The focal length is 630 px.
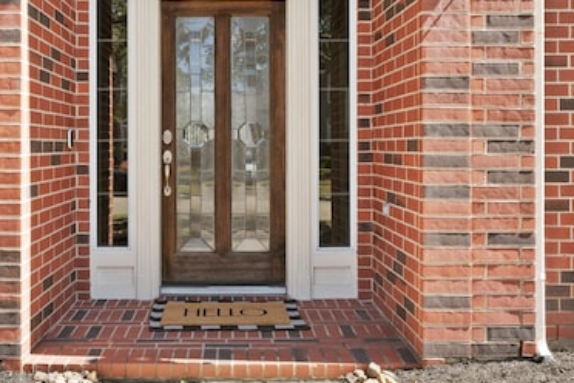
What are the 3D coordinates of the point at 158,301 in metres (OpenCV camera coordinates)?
(-0.90, 0.77, 4.37)

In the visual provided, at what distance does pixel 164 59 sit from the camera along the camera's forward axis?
4.62 metres

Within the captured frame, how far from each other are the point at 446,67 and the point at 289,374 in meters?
1.79

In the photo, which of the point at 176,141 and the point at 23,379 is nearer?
the point at 23,379

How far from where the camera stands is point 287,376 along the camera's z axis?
3311 millimetres

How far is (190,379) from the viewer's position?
3273 millimetres

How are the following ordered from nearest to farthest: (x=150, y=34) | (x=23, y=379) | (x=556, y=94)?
(x=23, y=379) < (x=556, y=94) < (x=150, y=34)

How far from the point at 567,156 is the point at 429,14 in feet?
3.80

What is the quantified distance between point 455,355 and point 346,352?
1.85ft

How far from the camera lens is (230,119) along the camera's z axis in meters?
4.69

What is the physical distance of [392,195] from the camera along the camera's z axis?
4.02 meters

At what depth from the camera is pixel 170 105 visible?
464cm

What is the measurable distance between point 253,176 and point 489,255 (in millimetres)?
1894

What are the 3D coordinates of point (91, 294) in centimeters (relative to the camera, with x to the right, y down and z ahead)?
(-138, 72, 438)

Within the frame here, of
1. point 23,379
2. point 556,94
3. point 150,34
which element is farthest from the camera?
point 150,34

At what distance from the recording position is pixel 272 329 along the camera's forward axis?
3.89 metres

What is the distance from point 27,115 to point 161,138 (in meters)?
1.44

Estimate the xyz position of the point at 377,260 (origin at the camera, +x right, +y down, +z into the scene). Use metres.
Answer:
(0.61, 0.47, 4.43)

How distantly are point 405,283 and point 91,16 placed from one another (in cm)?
275

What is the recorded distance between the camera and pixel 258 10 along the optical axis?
4646mm

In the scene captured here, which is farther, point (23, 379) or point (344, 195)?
point (344, 195)

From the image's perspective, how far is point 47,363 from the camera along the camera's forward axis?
10.6ft

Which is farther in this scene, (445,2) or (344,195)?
(344,195)
